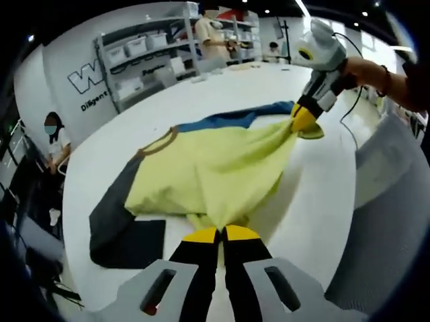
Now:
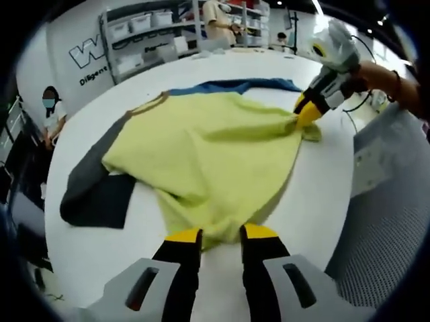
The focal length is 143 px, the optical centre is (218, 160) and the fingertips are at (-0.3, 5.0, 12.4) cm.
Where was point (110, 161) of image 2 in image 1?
[133, 205]
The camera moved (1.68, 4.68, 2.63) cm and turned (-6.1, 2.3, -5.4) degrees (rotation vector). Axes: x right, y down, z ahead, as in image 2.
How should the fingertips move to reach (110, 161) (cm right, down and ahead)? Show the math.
In image 1: (133, 205)
Lens distortion: too large to triangulate
Depth by eye ≈ 19.6 cm
Right of the camera ≈ -18.6 cm
Down from the camera ≈ 0.1 cm
Offset = (right, down, depth) − fingertips = (-18.6, 0.1, 19.6) − (-0.3, 5.0, 12.4) = (-18.3, -4.9, 7.2) cm
Would the fingertips close on that exact spot? no
